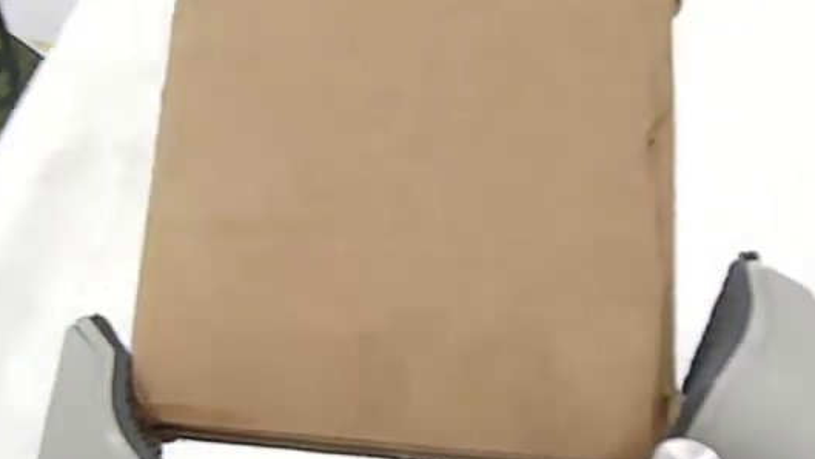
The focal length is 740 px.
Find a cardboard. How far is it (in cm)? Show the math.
Position in the image: (413, 231)
Edge pixels: (153, 188), (672, 201)
Span in the image = √((672 - 153)² + (201 - 188)²) = 519 px
Actual span ≈ 7.3 cm
Depth = focal length × actual span / span in the image = 740 × 7.3 / 519 = 10.4 cm
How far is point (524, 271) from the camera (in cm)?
9.5
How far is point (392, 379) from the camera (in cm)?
9.5
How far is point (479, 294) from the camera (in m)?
0.10
